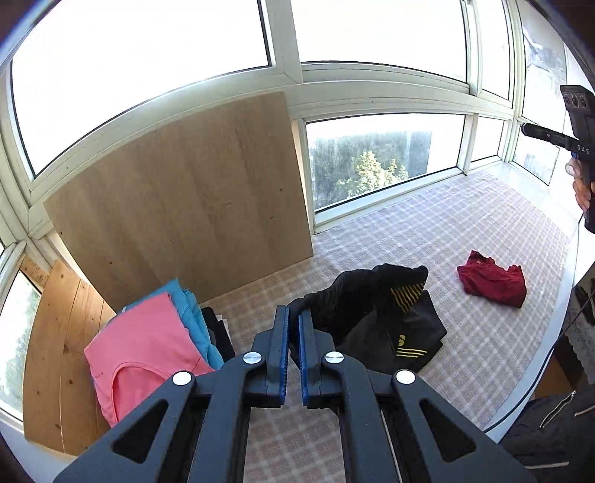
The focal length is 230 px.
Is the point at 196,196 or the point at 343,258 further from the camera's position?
the point at 343,258

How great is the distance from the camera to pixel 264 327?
1.519 ft

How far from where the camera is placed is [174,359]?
10.84 inches

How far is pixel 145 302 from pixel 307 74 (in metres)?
0.567

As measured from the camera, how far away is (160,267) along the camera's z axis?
43.2 centimetres

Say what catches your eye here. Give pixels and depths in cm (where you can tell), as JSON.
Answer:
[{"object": "red garment", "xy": [491, 279]}, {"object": "black garment", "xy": [372, 297]}, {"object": "checked tablecloth", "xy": [465, 230], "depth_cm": 58.2}]

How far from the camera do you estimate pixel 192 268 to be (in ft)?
1.533

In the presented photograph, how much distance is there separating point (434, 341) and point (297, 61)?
62.3 centimetres

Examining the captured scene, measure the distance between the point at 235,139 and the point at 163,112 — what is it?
6.12 inches

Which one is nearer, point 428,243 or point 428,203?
point 428,243

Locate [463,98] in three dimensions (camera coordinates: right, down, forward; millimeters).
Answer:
(626, -567, 527)

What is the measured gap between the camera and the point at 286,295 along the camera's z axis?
51.1cm

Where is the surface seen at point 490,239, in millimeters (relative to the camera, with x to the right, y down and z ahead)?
(636, -41, 543)

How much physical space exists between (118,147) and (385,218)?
0.704 meters

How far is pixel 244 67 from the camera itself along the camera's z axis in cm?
34.2

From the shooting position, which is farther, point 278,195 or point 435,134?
point 435,134

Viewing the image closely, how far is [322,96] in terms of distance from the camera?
417 millimetres

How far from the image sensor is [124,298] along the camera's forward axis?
0.427m
